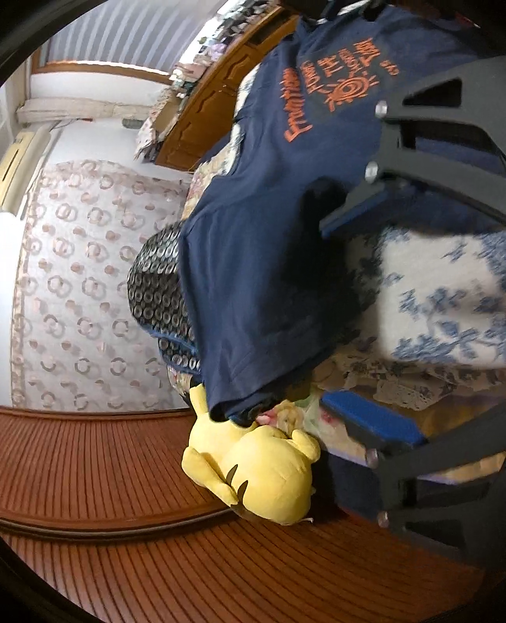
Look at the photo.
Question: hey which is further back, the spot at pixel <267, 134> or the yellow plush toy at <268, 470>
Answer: The yellow plush toy at <268, 470>.

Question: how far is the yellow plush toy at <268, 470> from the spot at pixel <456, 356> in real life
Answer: 0.419 m.

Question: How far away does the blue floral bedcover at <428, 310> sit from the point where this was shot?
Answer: 0.140 m.

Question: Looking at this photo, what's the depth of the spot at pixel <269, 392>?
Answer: 0.140 m.

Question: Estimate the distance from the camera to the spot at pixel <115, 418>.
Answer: 0.901 m.

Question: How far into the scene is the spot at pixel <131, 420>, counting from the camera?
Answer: 0.935 m.

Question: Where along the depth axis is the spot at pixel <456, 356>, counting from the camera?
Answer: 0.120 m.

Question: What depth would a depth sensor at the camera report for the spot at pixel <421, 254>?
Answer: 0.144 m.

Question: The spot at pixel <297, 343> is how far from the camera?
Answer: 0.143 m.

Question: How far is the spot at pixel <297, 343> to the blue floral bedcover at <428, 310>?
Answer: 0.100 m.

